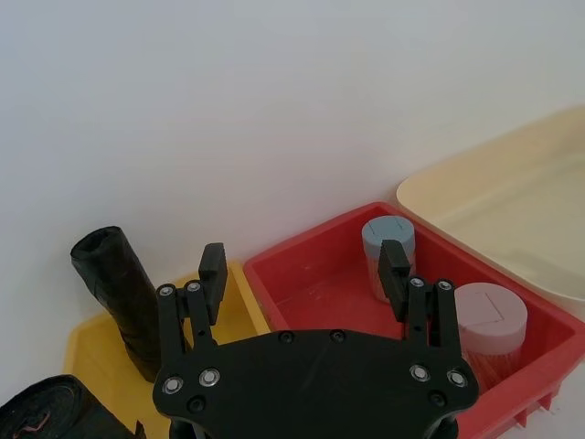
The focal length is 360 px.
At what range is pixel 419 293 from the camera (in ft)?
0.479

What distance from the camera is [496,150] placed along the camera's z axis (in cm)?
48.4

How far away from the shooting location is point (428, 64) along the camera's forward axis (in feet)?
1.299

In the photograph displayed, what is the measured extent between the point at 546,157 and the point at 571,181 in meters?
0.049

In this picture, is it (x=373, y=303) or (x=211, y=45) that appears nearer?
(x=211, y=45)

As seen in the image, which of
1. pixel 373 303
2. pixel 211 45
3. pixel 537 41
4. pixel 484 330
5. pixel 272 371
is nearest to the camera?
pixel 272 371

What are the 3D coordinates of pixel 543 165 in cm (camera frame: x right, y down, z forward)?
(37.4, -8.1, 53.0)

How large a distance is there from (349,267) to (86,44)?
1.132 ft

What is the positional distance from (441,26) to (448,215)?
22.7 cm

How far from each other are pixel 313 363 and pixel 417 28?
381mm

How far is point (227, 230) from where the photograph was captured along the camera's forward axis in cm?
37.5

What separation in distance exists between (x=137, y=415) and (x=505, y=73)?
22.39 inches

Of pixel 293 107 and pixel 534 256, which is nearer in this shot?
pixel 293 107

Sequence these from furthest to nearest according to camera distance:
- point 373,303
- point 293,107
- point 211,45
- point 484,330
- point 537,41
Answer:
point 537,41
point 373,303
point 293,107
point 211,45
point 484,330

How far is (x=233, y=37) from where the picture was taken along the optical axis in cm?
30.9

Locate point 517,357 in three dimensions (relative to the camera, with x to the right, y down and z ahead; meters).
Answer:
(0.139, 0.084, 0.220)

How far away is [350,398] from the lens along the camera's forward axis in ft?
0.324

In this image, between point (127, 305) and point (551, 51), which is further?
point (551, 51)

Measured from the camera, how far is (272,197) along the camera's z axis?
38.2cm

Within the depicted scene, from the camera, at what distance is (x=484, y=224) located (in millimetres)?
470

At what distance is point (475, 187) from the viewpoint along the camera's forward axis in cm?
48.6

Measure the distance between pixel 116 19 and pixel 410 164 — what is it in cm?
33.9

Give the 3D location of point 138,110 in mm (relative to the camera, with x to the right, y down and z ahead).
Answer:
(-129, -93, 302)
